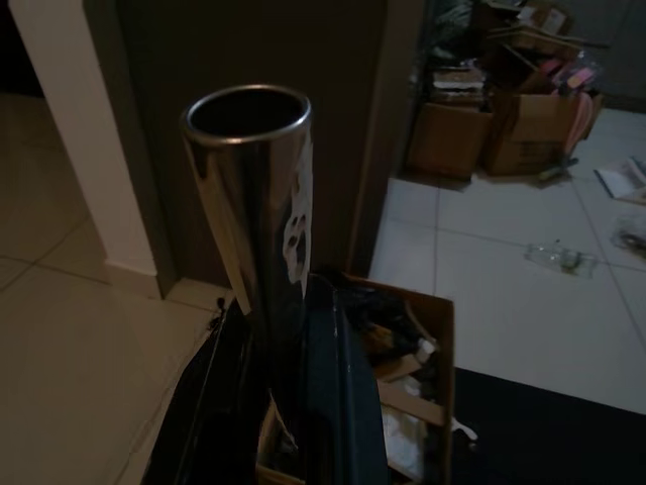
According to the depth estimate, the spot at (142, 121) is 81 centimeters from the camera.
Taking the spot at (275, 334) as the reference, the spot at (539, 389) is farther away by 84 centimeters.
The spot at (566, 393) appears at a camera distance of 91 centimeters.
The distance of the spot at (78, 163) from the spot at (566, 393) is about 117 centimeters.
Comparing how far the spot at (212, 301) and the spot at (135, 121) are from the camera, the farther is the spot at (212, 301).
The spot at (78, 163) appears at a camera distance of 83 centimeters.
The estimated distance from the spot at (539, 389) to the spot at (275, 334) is 103 centimeters.
